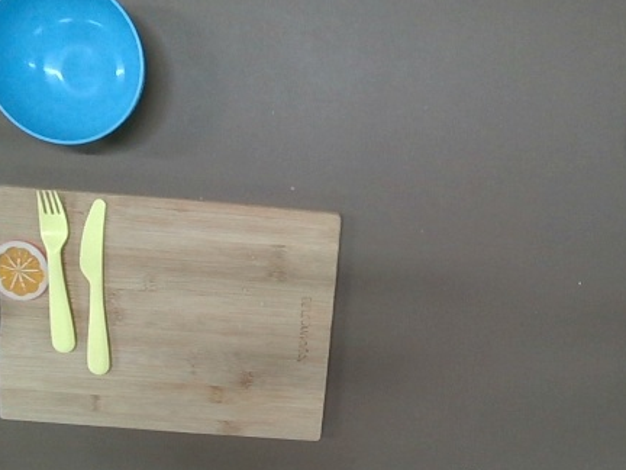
Would you say pixel (436, 183) sits under 100 cm away from the camera? Answer yes or no. -> Yes.
What's the range from the camera to pixel (261, 134) in centimetres? Roughly is fine. Just the number. -> 54
Estimate the camera's range to pixel (473, 435). (Unit: centimetres) Roughly is fine. Just the number. -> 59
What's the camera's distance to pixel (542, 232) in centimetres? Roughly is fine. Just the number. -> 56
Estimate the camera's range to pixel (525, 258). (Unit: centimetres) Roughly is fine. Just the number. -> 56
From where this photo was taken, how far away is pixel (358, 327) in centimetres? Roughly is fine. Just the number. -> 57
